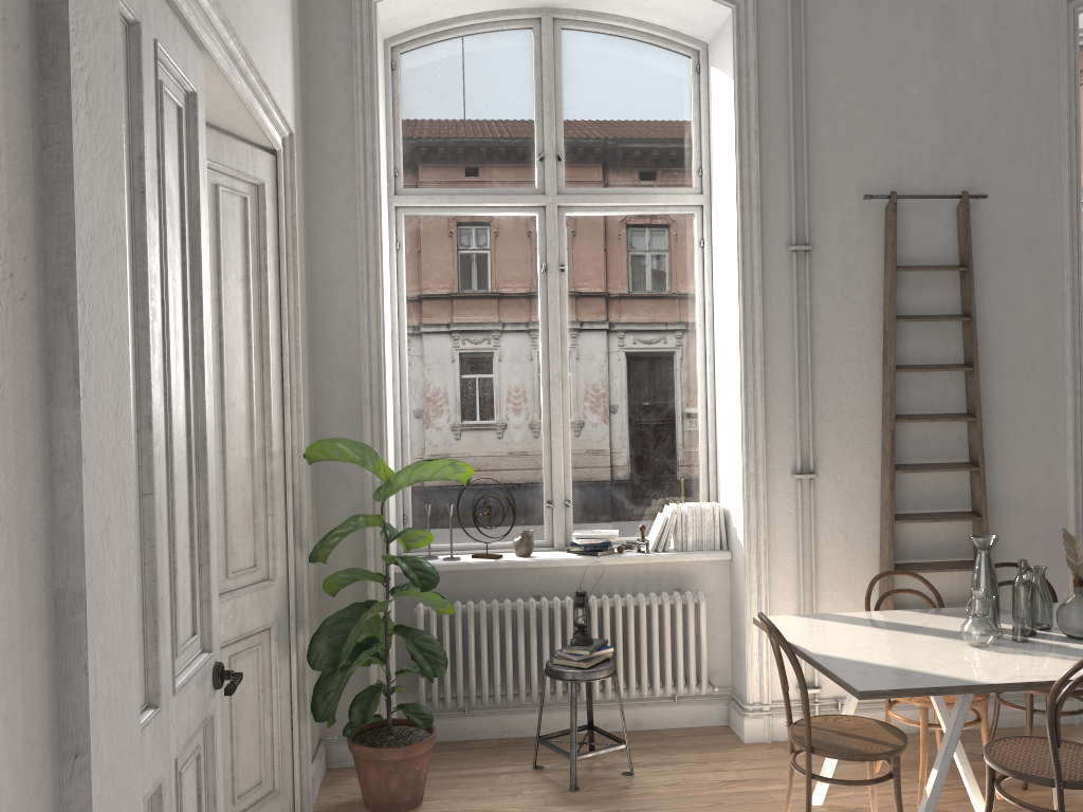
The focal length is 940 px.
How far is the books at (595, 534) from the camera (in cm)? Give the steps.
Opposite edges: (572, 534), (618, 534)
Physical size ≈ 25.1 cm
Apparent size = 618 − 572 = 46 px
Distance from the camera = focal length × physical size / apparent size = 940 × 25.1 / 46 = 512.9 cm
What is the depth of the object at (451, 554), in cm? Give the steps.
Opposite edges: (448, 505), (455, 561)
Physical size ≈ 29.6 cm
Apparent size = √((455 − 448)² + (561 − 505)²) = 56 px
Distance from the camera = focal length × physical size / apparent size = 940 × 29.6 / 56 = 496.9 cm
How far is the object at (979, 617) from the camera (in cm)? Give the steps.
Opposite edges: (971, 590), (993, 641)
Physical size ≈ 21.8 cm
Apparent size = √((993 − 971)² + (641 − 590)²) = 56 px
Distance from the camera = focal length × physical size / apparent size = 940 × 21.8 / 56 = 365.9 cm
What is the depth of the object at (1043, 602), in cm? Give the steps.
Opposite edges: (1042, 565), (1042, 630)
Physical size ≈ 26.9 cm
Apparent size = 630 − 565 = 65 px
Distance from the camera = focal length × physical size / apparent size = 940 × 26.9 / 65 = 389.0 cm
